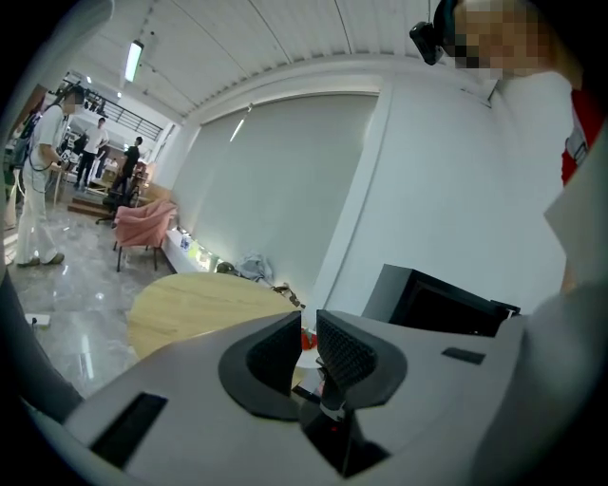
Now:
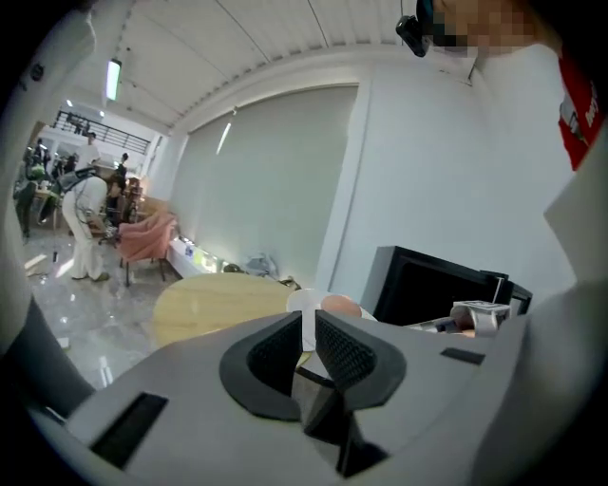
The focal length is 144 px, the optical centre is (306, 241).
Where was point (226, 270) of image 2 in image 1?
[220, 268]
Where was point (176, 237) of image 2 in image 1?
[174, 227]
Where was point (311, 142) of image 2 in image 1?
[323, 148]
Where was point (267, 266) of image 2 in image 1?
[263, 269]
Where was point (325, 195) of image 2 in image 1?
[332, 203]
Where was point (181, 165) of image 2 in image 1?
[190, 156]
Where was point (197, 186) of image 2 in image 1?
[202, 178]
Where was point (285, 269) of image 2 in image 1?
[281, 275]
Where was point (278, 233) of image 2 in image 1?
[279, 236]
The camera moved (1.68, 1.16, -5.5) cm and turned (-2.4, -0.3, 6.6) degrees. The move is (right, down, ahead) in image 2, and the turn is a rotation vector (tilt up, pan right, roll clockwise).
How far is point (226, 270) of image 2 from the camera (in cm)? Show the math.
Same point in image 1: (220, 268)
Lens distortion: too large to triangulate
Estimated depth ≈ 124.7 cm
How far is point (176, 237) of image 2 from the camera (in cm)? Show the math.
Same point in image 1: (174, 227)
Lens distortion: too large to triangulate
Estimated depth ≈ 188.1 cm
